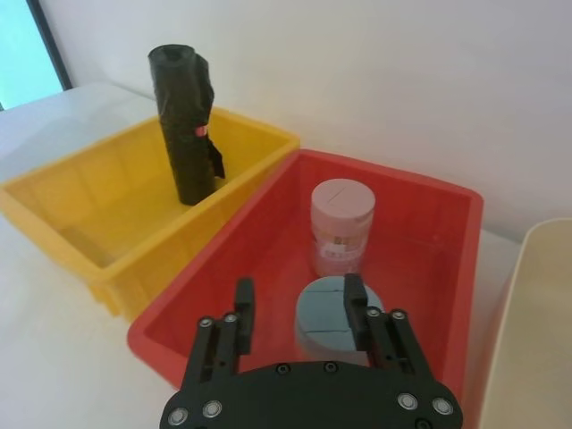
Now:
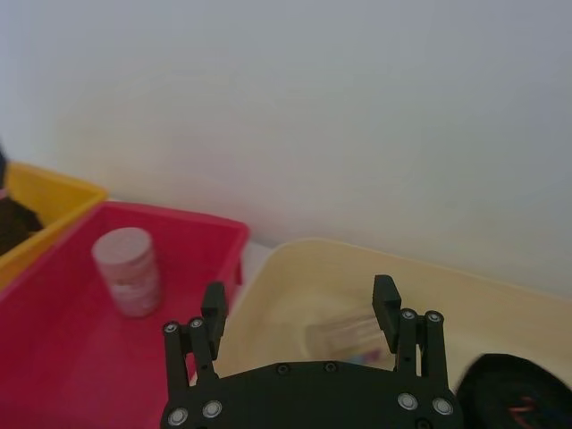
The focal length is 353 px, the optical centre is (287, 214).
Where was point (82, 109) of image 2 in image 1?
[270, 49]
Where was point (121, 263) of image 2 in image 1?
[349, 218]
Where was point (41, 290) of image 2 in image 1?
[247, 238]
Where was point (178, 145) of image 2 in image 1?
[379, 91]
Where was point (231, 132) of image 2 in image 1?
[462, 75]
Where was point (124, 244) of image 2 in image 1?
[347, 196]
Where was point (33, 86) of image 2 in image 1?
[221, 25]
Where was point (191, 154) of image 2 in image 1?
[394, 102]
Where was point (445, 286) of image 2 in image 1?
out of view
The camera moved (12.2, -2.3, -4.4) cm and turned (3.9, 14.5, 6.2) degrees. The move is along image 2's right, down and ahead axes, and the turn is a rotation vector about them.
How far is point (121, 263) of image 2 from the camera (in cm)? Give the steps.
Same point in image 1: (349, 218)
Lens distortion: small
With the camera's turn undone = (349, 218) rotated by (-3.9, -14.5, -6.2) degrees = (261, 240)
Shift in x = 261 - 121 = 140 px
Pixels from centre = 261 - 287 = -26 px
Depth = (focal length · move right - pixels from centre · move ahead) / shift = (353 · 12.2 - (-26) · (-4.4)) / 140 = (4306.6 - 114.4) / 140 = 4192.2 / 140 = 29.9 cm
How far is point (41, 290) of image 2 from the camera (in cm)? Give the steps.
Same point in image 1: (247, 238)
Lens distortion: small
With the camera's turn undone = (247, 238) rotated by (-3.9, -14.5, -6.2) degrees = (156, 274)
Shift in x = 156 - 41 = 115 px
Pixels from centre = 156 - 287 = -131 px
Depth = (focal length · move right - pixels from centre · move ahead) / shift = (353 · 12.2 - (-131) · (-4.4)) / 115 = (4306.6 - 576.4) / 115 = 3730.2 / 115 = 32.4 cm
